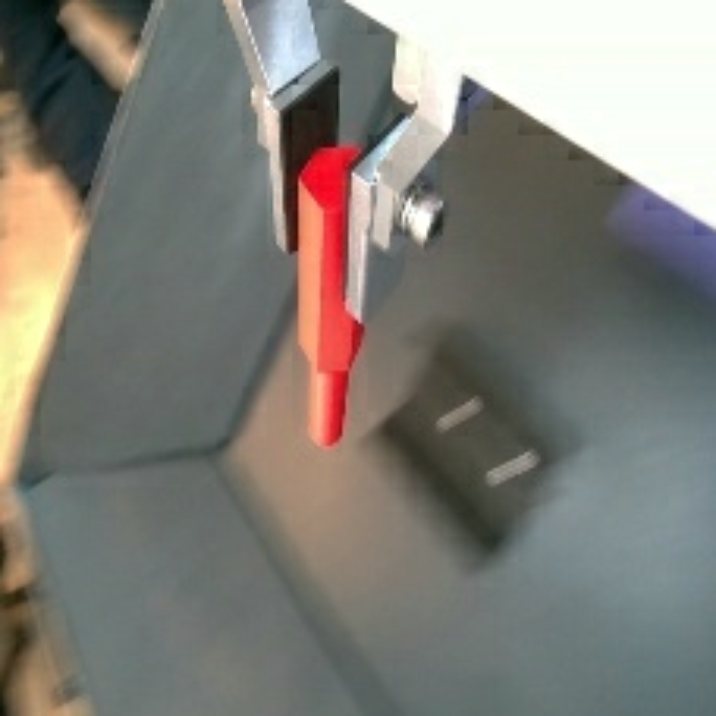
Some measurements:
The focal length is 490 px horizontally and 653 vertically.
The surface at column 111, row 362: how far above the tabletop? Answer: about 0.104 m
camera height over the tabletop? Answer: about 0.397 m
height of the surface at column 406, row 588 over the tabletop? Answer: about 0.000 m
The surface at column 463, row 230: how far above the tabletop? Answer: about 0.000 m
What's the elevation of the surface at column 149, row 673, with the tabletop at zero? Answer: about 0.111 m
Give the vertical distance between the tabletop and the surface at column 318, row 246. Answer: about 0.285 m
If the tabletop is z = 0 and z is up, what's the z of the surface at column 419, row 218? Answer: about 0.296 m
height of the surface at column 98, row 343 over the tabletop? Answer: about 0.116 m
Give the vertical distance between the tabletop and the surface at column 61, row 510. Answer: about 0.124 m
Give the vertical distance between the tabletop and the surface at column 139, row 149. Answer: about 0.131 m
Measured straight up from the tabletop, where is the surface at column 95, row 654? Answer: about 0.135 m
